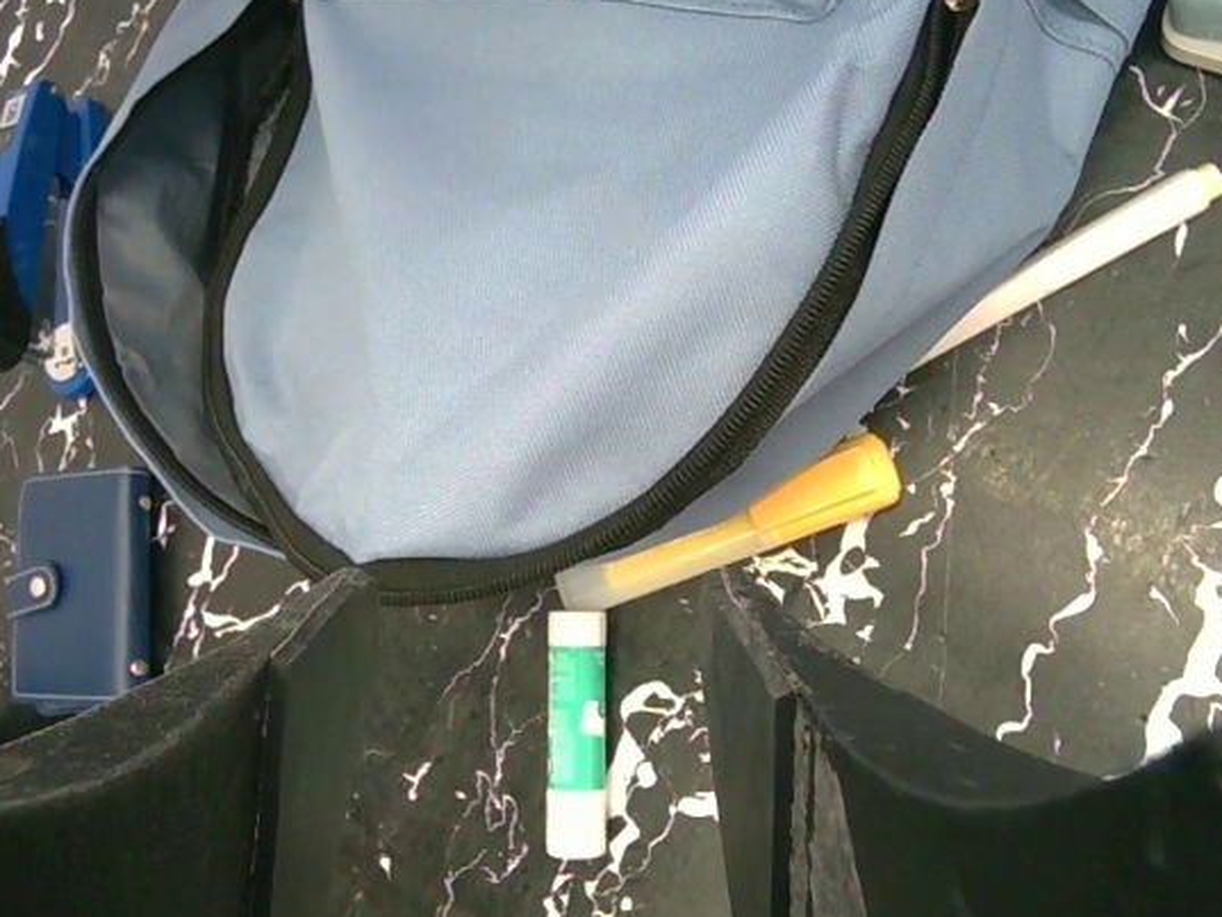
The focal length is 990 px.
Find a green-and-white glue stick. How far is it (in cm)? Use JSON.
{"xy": [579, 629], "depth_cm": 33.2}
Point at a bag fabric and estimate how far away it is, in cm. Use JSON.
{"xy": [558, 192], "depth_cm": 25.5}
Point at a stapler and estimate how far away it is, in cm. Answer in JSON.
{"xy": [10, 294], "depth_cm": 43.3}
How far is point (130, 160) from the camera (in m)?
0.351
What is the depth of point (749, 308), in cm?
22.1
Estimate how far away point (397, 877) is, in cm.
36.9
